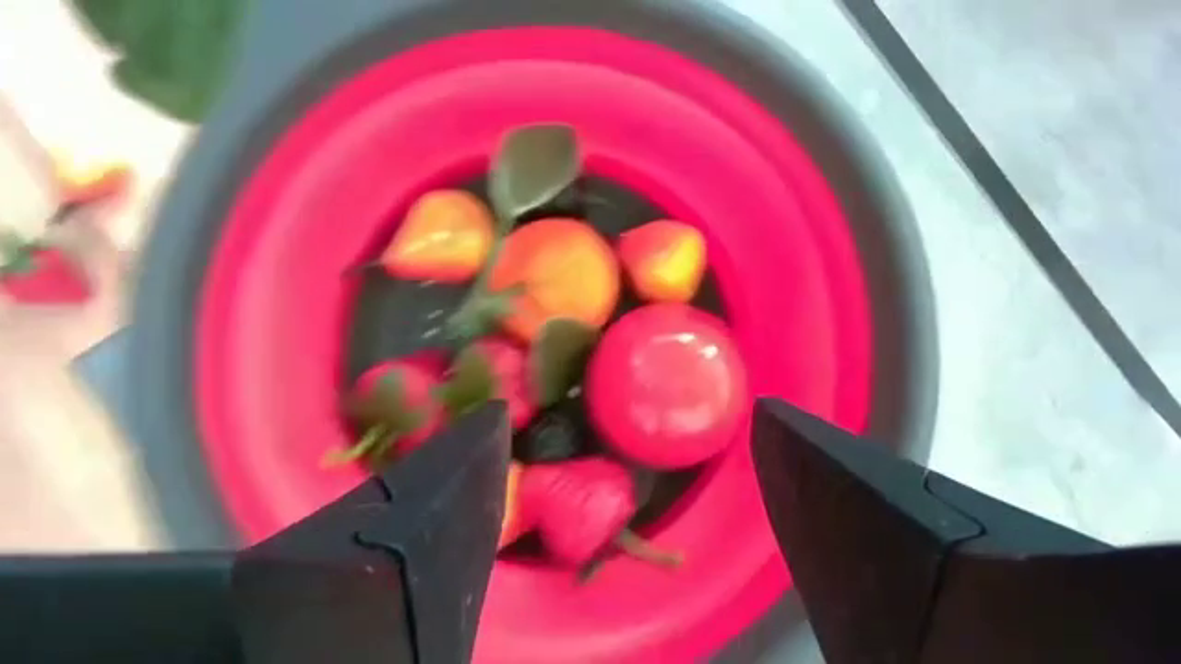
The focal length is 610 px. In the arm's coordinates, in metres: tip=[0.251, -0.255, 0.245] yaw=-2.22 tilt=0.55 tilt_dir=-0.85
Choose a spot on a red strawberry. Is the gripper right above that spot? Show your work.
Red strawberry: at (576, 491)
Where the gripper would land: (584, 434)
Offset right in the picture ≈ -0.005 m
Offset up in the picture ≈ -0.017 m
Picture right, in the arm's axes = (cos(yaw), sin(yaw)) = (cos(-2.22), sin(-2.22)) = (-0.605, -0.797)
Picture up, in the arm's axes = (-sin(yaw), cos(yaw)) = (0.797, -0.605)
Move = offset right × picture right + offset up × picture up = -0.005 × (-0.605, -0.797) + (-0.017) × (0.797, -0.605) = (-0.011, 0.014) m
Target = tip + move = (0.251, -0.255) + (-0.011, 0.014) = (0.240, -0.241) m
Length of the move = √((-0.011)² + 0.014²) = 0.018 m
Lined up (within 0.02 m)? 0.018 < 0.02, so yes
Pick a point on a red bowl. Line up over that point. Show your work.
Red bowl: at (683, 139)
Where the gripper would land: (584, 434)
Offset right in the picture ≈ 0.029 m
Offset up in the picture ≈ 0.095 m
Picture right, in the arm's axes = (cos(yaw), sin(yaw)) = (cos(-2.22), sin(-2.22)) = (-0.605, -0.797)
Picture up, in the arm's axes = (-sin(yaw), cos(yaw)) = (0.797, -0.605)
Move = offset right × picture right + offset up × picture up = 0.029 × (-0.605, -0.797) + 0.095 × (0.797, -0.605) = (0.058, -0.081) m
Target = tip + move = (0.251, -0.255) + (0.058, -0.081) = (0.309, -0.336) m
Length of the move = √(0.058² + (-0.081)²) = 0.100 m
Already lined up (within 0.02 m)? 0.100 ≥ 0.02, so no
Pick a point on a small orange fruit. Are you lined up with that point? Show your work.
Small orange fruit: at (440, 246)
Where the gripper would land: (584, 434)
Offset right in the picture ≈ -0.049 m
Offset up in the picture ≈ 0.060 m
Picture right, in the arm's axes = (cos(yaw), sin(yaw)) = (cos(-2.22), sin(-2.22)) = (-0.605, -0.797)
Picture up, in the arm's axes = (-sin(yaw), cos(yaw)) = (0.797, -0.605)
Move = offset right × picture right + offset up × picture up = -0.049 × (-0.605, -0.797) + 0.060 × (0.797, -0.605) = (0.077, 0.003) m
Target = tip + move = (0.251, -0.255) + (0.077, 0.003) = (0.328, -0.252) m
Length of the move = √(0.077² + 0.003²) = 0.077 m
Lined up (within 0.02 m)? 0.077 ≥ 0.02, so no
